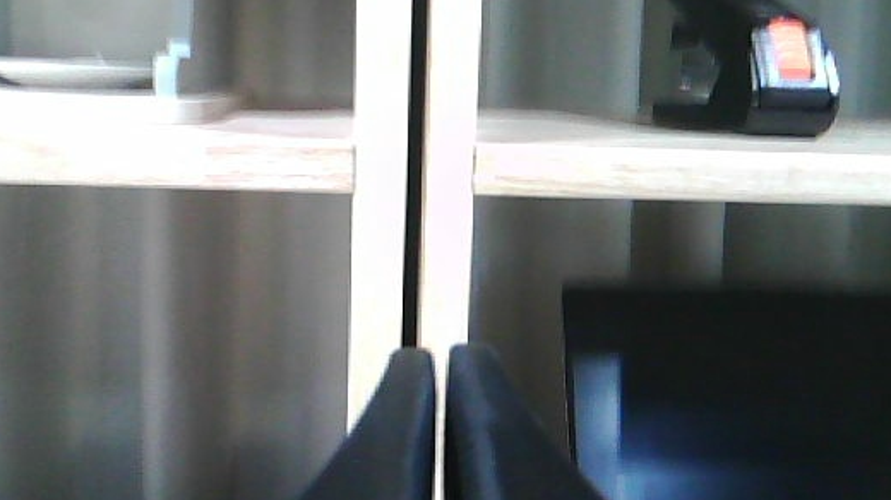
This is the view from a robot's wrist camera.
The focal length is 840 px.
Q: Suppose the stapler seen at (749, 72) moved straight down the image without any sideways drift. Would it end up in the left half of the frame?
A: No.
Q: Dragging the stapler seen at (749, 72) to the left in the image: toward the centre or away from the centre?
A: Toward the centre.
Q: If this image were split down the middle into two tiles, which tile would lack the plate seen at (74, 72), right or left?
A: Right.
